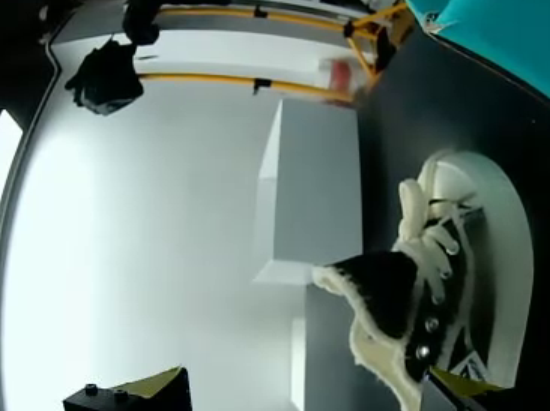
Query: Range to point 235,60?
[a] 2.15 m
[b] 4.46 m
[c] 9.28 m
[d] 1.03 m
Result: [a]
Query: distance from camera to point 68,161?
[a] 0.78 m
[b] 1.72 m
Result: [b]
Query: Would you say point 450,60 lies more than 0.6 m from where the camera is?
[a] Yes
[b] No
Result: [b]
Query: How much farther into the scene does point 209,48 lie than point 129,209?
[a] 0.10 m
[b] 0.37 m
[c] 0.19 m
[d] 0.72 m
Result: [b]
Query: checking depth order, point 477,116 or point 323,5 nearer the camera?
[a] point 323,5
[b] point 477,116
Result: [b]
